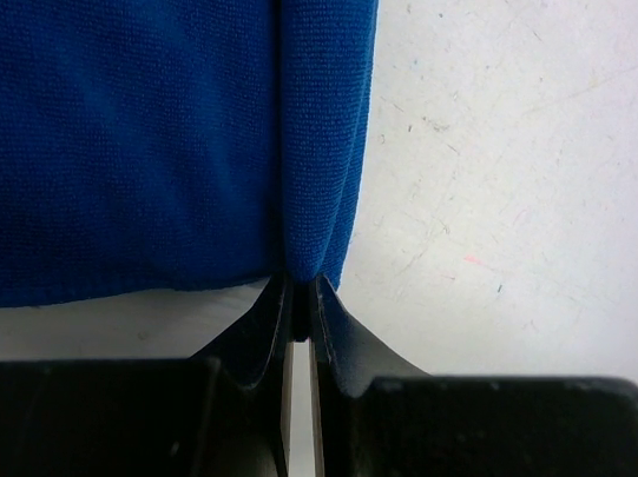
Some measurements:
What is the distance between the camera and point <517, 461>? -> Maybe 3.0 cm.
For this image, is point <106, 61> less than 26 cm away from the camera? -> Yes.
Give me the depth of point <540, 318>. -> That's 28.4 cm.
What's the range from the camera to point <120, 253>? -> Roughly 12.2 cm.
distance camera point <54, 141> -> Its depth is about 10.5 cm.
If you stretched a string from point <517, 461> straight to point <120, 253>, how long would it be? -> About 11.4 cm.
